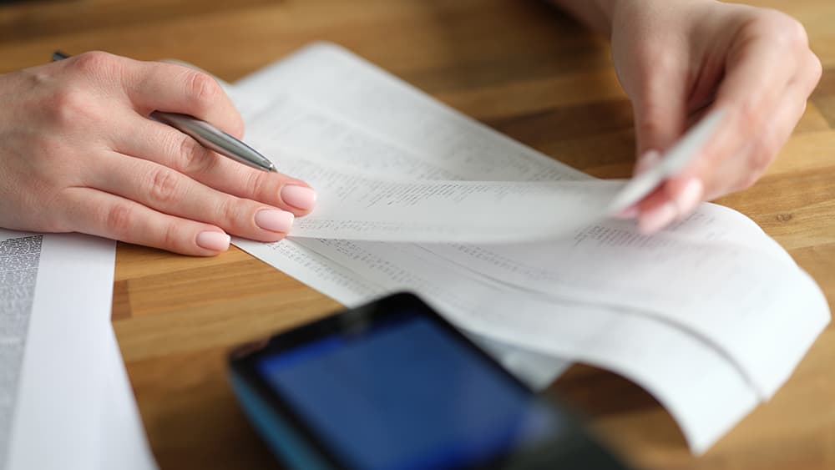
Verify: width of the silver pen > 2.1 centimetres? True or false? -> False
